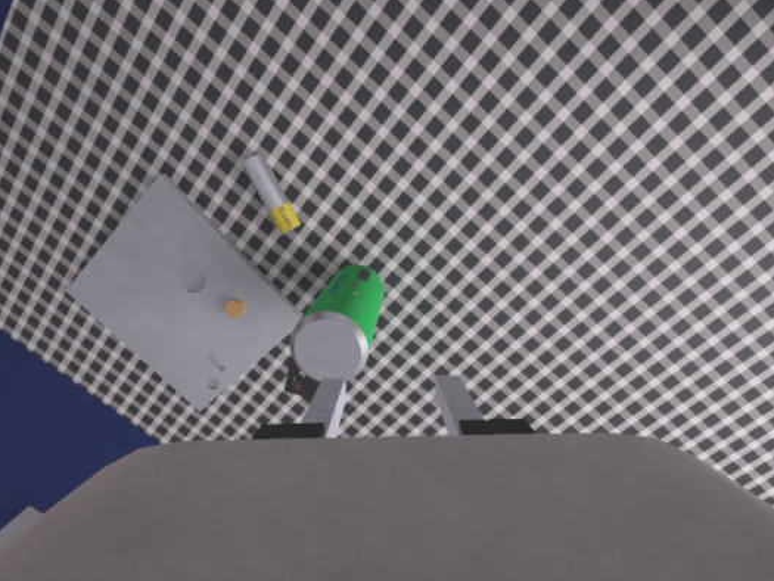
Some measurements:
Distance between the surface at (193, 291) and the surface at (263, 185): 0.14 m
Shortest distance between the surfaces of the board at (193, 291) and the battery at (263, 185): 0.05 m
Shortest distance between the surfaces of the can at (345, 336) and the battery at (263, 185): 0.06 m
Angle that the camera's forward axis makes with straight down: 18 deg
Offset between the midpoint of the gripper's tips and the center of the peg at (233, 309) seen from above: 0.18 m
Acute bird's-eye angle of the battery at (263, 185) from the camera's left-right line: 64 deg
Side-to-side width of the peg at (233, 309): 0.02 m
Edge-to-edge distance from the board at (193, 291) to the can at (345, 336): 0.04 m
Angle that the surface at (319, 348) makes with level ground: 0 deg
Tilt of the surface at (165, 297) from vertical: 90 deg
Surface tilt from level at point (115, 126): 0 deg
